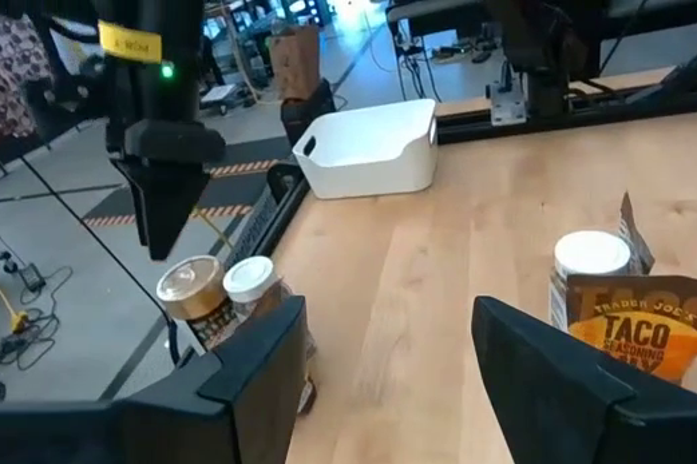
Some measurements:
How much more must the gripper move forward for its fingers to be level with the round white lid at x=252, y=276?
About 0.231 m.
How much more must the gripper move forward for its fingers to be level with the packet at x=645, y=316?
About 0.127 m.
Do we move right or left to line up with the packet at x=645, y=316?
Looks like right.
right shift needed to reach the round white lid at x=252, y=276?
No.
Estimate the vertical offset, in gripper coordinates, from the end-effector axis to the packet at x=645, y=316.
For the arm to point straight at the packet at x=645, y=316, its up/down shift in the gripper frame is 0.070 m down.
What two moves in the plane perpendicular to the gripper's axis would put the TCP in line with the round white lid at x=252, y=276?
The gripper should go 0.094 m left and 0.091 m down.
